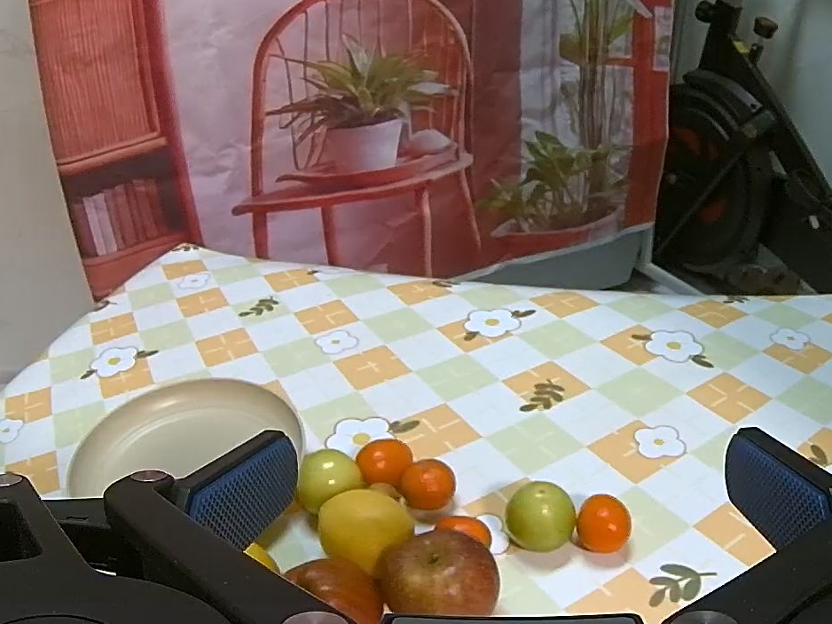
If the cream plate at (175, 429) were pushed a little toward the right edge of the frame, would it get farther from the centre?
no
If you ran np.flipud on the photo, which side would the cream plate at (175, 429) appear on, right or left?
left
